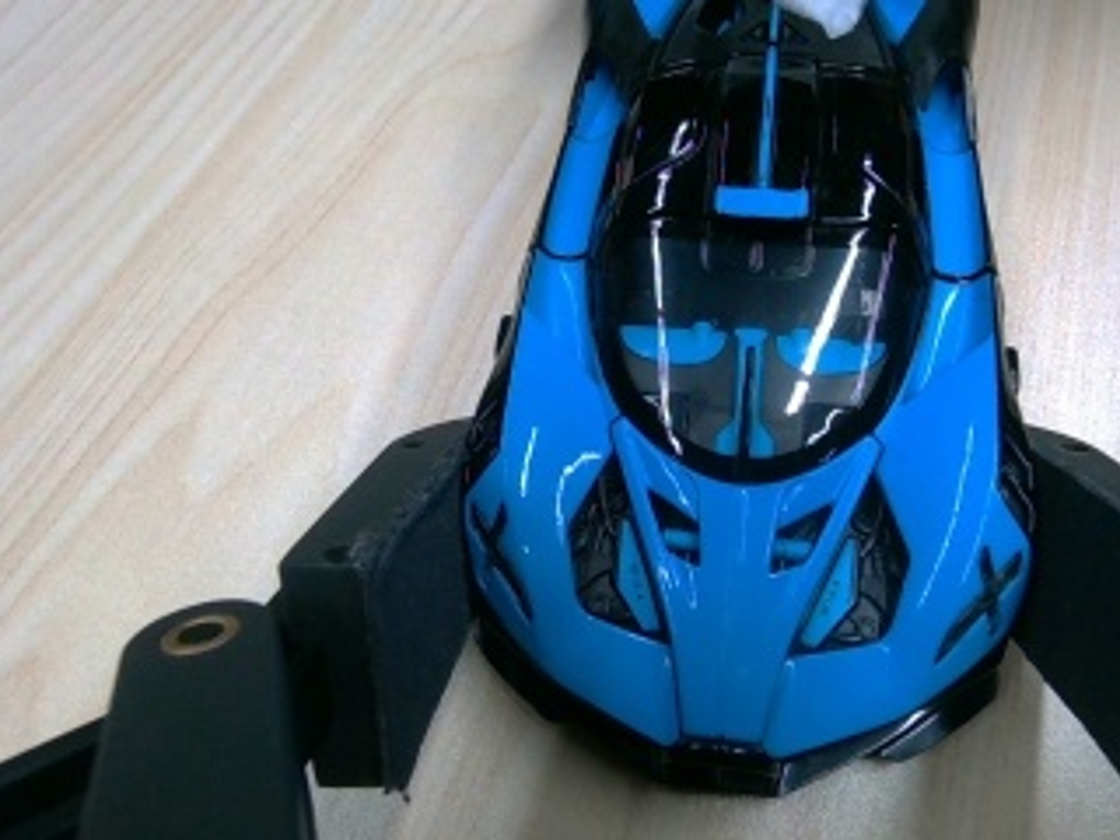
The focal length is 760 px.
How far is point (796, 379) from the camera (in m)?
0.081
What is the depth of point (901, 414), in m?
0.080
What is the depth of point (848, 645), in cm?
8.3
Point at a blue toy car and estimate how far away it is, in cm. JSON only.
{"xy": [750, 463], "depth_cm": 8.0}
